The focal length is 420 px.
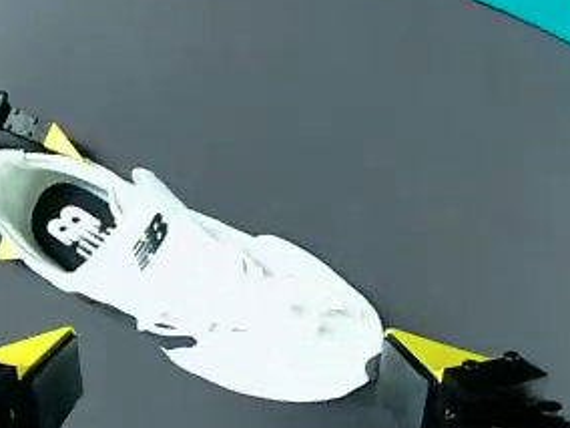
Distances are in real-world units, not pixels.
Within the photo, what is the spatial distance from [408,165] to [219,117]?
156mm

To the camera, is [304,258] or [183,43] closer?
[304,258]

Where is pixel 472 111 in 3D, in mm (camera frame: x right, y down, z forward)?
(160, -83, 324)

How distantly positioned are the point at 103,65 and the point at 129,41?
0.033 m

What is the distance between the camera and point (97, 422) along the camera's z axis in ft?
0.976

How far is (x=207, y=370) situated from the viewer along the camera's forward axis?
26.5cm

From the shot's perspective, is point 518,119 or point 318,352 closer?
point 318,352

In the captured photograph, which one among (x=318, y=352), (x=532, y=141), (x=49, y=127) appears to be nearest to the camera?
(x=318, y=352)

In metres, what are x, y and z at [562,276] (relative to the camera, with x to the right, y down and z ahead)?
(0.239, 0.056, 0.301)

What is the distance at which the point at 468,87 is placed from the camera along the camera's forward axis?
1.073ft

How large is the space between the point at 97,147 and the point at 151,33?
118 millimetres

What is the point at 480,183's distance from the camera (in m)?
0.315

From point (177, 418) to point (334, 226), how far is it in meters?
0.194

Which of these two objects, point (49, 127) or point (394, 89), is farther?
point (394, 89)

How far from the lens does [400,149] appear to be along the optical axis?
32.2cm

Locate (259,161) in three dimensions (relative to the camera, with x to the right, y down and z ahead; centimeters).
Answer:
(-1.9, -4.0, 32.5)

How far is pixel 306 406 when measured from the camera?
297mm

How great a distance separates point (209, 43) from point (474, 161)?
246 mm

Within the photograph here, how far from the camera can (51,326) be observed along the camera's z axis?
311 mm

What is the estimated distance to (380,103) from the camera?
328 millimetres

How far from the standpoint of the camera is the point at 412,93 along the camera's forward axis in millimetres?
328

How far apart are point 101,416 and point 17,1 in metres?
0.449

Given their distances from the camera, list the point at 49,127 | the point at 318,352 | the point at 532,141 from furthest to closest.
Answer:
the point at 532,141
the point at 49,127
the point at 318,352
